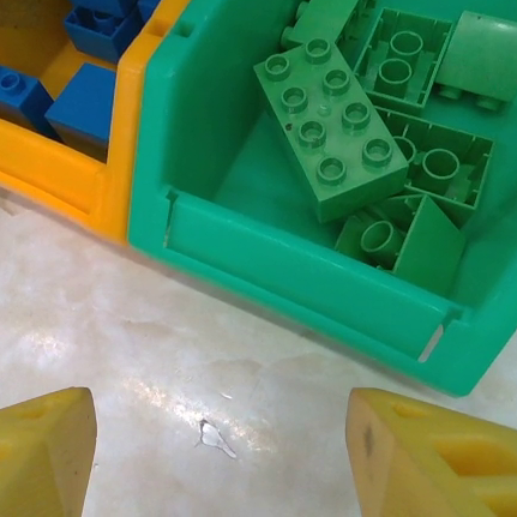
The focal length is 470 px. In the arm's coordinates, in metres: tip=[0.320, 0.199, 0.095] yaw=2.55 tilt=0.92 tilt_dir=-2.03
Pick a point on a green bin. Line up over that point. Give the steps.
Green bin: pixel (314, 266)
Where the gripper would land: (260, 436)
Error right in the picture: about 0.023 m
Error up in the picture: about 0.045 m
Picture right, in the arm's axes = (cos(yaw), sin(yaw)) = (cos(2.55), sin(2.55)) = (-0.830, 0.558)
Picture up, in the arm's axes = (-sin(yaw), cos(yaw)) = (-0.558, -0.830)
Move = error right * picture right + error up * picture up = 0.023 * (-0.830, 0.558) + 0.045 * (-0.558, -0.830) = (-0.044, -0.025) m
Goal = tip + move = (0.320, 0.199) + (-0.044, -0.025) = (0.276, 0.174) m
Distance to move = sqrt((-0.044)^2 + (-0.025)^2) = 0.051 m
Lined up before moving (within 0.02 m)? 0.051 >= 0.02, so no
